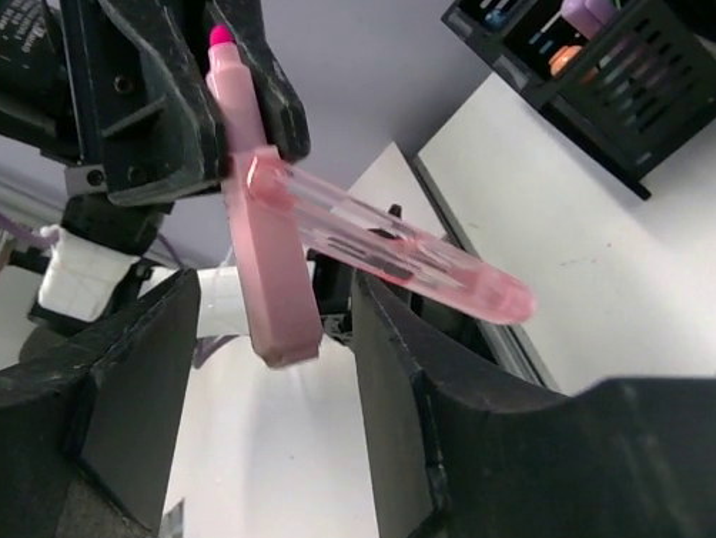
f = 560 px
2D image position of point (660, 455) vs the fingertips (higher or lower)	lower
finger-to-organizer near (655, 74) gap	0.33 m
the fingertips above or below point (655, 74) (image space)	below
